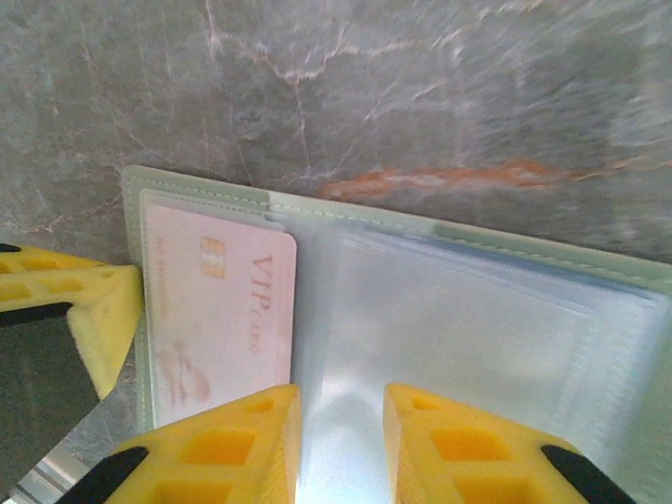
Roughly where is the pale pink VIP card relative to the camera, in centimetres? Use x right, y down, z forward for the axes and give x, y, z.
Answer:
(-3.5, 0.8, 12.1)
